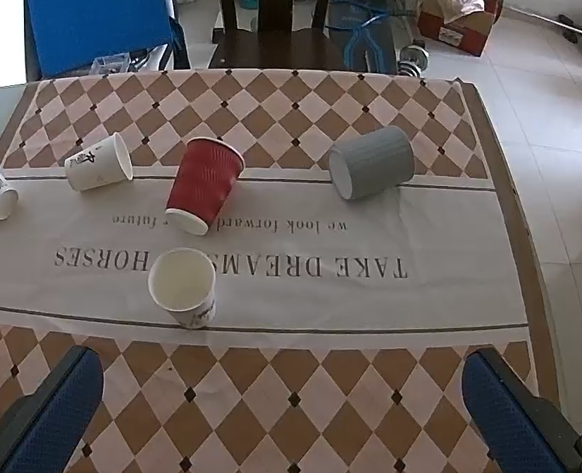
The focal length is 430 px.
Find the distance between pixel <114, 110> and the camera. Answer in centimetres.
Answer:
The depth is 70.3 cm.
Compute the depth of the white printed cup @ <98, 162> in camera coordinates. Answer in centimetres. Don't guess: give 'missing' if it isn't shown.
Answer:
Around 57.0 cm.
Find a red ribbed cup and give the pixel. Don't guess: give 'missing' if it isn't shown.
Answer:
<204, 183>
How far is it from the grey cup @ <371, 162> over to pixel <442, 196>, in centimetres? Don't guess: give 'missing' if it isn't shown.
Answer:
Estimated: 14.6 cm.
